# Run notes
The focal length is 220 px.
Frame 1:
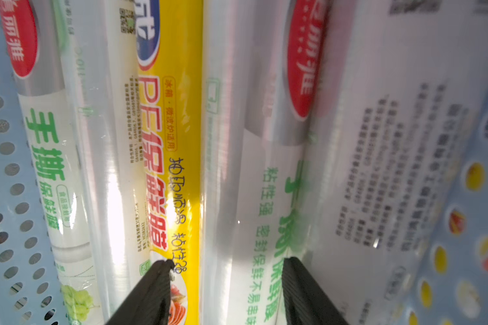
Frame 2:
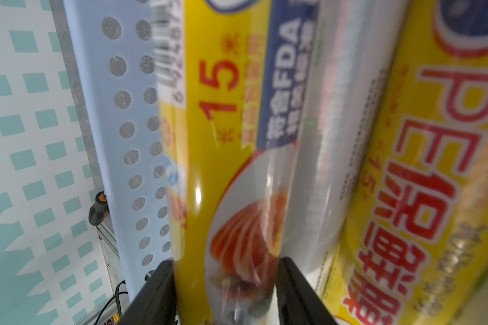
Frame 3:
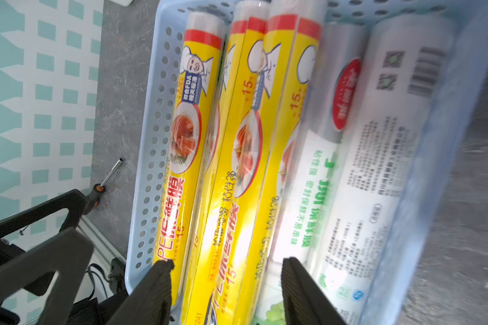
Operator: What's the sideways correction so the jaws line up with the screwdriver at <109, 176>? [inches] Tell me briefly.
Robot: For the screwdriver at <109, 176>: 9.9 inches to the left.
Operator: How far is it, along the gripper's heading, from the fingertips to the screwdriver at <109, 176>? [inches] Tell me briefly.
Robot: Something like 13.2 inches.
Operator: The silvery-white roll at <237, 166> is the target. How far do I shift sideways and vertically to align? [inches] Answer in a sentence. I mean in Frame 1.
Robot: Adjust 0.2 inches to the right and 1.8 inches up.
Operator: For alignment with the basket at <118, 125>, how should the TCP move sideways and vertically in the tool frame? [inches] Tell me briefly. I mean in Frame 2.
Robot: 2.2 inches to the left and 1.9 inches up, roughly.
